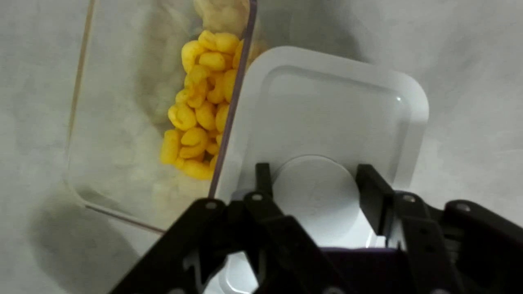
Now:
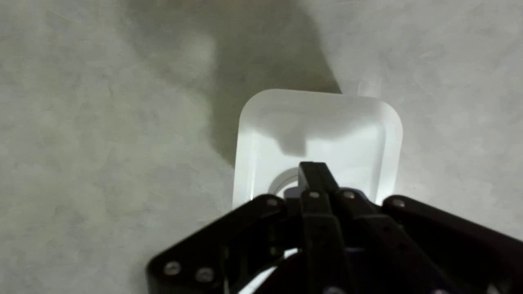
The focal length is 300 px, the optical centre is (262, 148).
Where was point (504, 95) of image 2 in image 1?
[454, 35]
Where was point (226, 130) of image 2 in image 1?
[150, 58]
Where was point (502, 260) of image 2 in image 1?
on the gripper
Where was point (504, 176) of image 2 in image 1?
[454, 132]
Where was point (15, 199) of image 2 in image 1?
out of view
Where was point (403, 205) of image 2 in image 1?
on the gripper
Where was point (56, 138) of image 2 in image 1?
out of view
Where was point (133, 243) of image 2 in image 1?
[39, 185]
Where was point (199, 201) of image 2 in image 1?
[113, 140]
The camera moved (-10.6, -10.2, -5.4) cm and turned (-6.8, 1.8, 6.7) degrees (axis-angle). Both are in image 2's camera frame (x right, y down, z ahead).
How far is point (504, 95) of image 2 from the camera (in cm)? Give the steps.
Same point in image 1: (454, 35)
Lens distortion: small
Corrected for the turn = (454, 35) rotated by (6.8, -1.8, -6.7) degrees = (435, -28)
Parallax in y = -28 − 95 = -123 px
Pixels from centre = -28 − 148 = -176 px
Depth = (focal length × move down − pixels from centre × move ahead) / parallax = (300 × (-10.2) − (-176) × (-5.4)) / (-123) = (-3060 − 950.4) / (-123) = -4010.4 / (-123) = 32.6 cm
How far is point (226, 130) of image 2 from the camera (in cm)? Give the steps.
Same point in image 1: (150, 58)
Lens distortion: small
Corrected for the turn = (150, 58) rotated by (6.8, -1.8, -6.7) degrees = (122, 31)
Parallax in x = 122 − 226 = -104 px
Pixels from centre = 122 − 262 = -140 px
Depth = (focal length × move right − pixels from centre × move ahead) / parallax = (300 × (-10.6) − (-140) × (-5.4)) / (-104) = (-3180 − 756) / (-104) = -3936 / (-104) = 37.8 cm
